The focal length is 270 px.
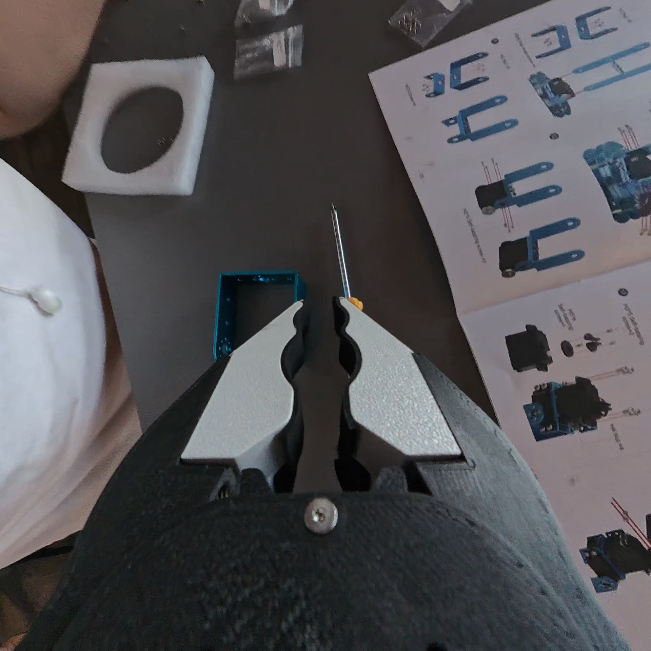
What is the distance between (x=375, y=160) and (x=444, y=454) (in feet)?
0.70

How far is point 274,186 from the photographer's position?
219 mm

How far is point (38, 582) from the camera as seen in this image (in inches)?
51.68

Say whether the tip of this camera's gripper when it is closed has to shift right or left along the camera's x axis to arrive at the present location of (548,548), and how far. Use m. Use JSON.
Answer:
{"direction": "right", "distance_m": 0.042}

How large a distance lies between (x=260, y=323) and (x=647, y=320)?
246 millimetres

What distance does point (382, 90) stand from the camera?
0.707ft

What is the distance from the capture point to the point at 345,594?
0.135 ft

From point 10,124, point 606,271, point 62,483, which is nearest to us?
point 606,271

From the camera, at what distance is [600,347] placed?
0.17 meters

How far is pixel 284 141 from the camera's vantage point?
0.731 feet

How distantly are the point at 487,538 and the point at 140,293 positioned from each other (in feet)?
0.85

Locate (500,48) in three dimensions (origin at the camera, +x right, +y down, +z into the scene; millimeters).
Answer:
(131, -207, 204)

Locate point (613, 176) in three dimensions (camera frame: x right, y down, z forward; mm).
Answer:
(180, -93, 171)

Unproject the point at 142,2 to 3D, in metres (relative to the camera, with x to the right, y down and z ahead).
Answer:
(-0.179, -0.317, 0.268)

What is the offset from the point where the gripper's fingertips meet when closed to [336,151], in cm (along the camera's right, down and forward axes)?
(1.0, -12.4, 6.2)

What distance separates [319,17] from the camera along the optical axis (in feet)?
0.77

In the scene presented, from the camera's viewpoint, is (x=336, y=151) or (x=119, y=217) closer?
(x=336, y=151)

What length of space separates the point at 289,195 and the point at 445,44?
16.8cm

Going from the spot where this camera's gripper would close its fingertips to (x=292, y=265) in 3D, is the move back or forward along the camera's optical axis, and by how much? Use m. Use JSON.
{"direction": "forward", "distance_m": 0.054}

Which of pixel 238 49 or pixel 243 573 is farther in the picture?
pixel 238 49

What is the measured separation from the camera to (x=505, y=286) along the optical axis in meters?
0.18

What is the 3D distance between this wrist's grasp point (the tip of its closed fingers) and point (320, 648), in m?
0.13

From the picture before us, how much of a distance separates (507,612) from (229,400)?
6.9 cm

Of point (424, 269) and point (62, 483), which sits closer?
point (424, 269)

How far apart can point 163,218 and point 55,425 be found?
0.580ft

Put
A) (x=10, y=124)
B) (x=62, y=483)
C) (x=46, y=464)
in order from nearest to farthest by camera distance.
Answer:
(x=46, y=464) < (x=62, y=483) < (x=10, y=124)

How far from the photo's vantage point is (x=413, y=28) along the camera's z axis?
0.22m
